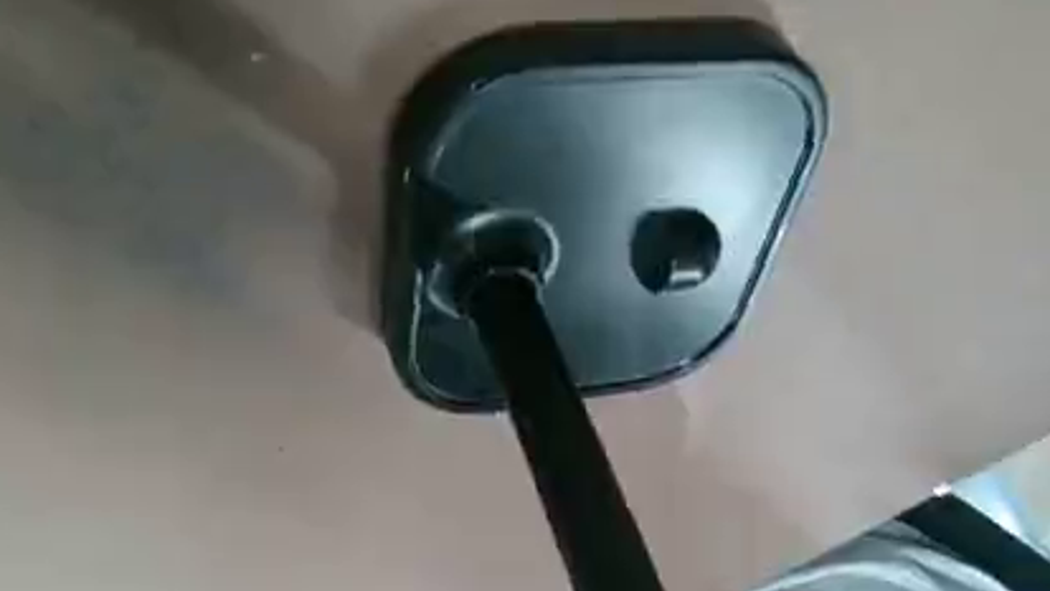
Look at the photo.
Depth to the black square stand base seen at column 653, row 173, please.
About 26.6 cm from the camera.
